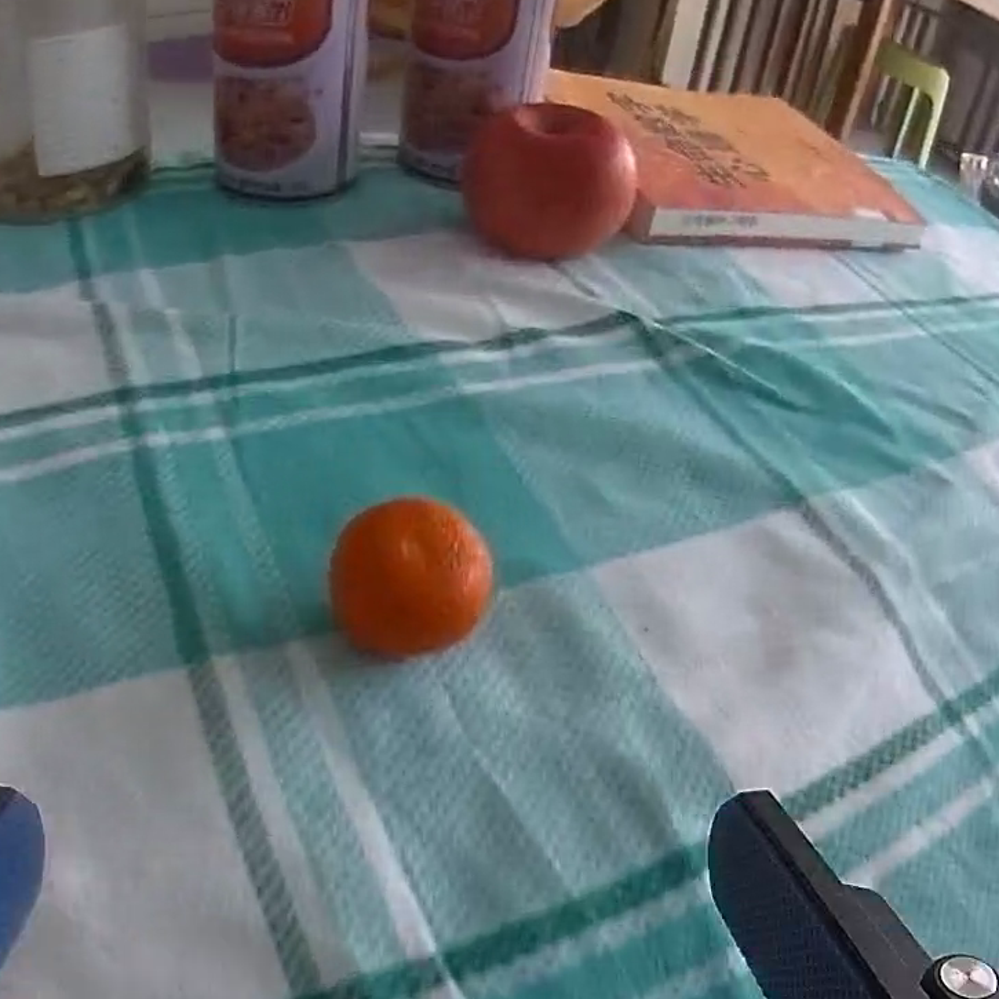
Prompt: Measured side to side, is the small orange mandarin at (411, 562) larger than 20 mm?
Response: yes

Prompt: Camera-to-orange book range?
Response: ~357 mm

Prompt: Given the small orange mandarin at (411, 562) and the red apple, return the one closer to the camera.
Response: the small orange mandarin

